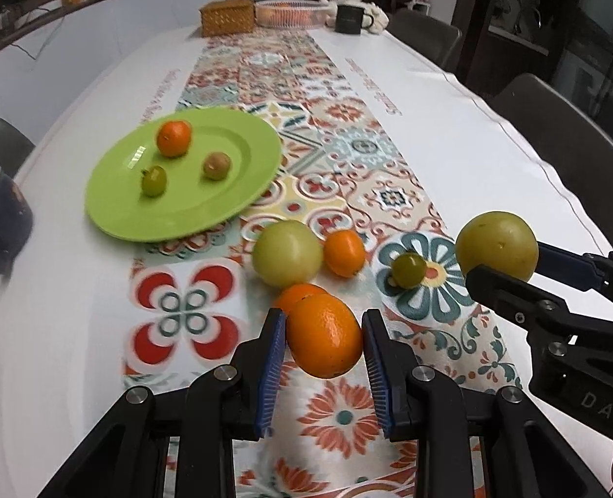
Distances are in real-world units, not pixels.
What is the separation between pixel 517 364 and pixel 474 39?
2050 millimetres

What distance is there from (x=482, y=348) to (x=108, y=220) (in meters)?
0.33

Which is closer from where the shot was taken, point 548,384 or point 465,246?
point 548,384

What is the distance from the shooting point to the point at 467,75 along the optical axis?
154.3 cm

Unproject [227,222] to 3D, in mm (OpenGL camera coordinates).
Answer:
(-70, 23, -258)

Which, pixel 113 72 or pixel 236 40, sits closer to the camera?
pixel 113 72

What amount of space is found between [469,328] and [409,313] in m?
0.05

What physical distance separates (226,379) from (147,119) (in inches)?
17.20

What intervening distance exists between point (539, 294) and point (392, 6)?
2348mm

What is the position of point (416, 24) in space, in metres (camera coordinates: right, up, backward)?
(0.333, 0.703, -0.699)

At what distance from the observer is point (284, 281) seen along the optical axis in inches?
7.63

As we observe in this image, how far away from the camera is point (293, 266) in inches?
7.55

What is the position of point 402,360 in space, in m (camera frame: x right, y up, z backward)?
(0.028, -0.033, -0.082)

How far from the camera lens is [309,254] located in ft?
0.65

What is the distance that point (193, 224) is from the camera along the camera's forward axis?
231 millimetres

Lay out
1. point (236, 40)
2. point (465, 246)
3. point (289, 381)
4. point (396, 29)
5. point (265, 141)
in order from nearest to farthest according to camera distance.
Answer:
1. point (465, 246)
2. point (289, 381)
3. point (265, 141)
4. point (236, 40)
5. point (396, 29)

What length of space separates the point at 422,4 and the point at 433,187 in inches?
81.67

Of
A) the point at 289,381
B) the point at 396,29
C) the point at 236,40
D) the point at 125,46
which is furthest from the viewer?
the point at 125,46

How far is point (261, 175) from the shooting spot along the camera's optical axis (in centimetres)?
27.1

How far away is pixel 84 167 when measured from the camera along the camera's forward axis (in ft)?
1.01

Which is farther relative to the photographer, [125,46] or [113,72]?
[125,46]

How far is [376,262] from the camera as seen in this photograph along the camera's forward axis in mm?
239

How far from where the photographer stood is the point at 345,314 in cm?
11.5
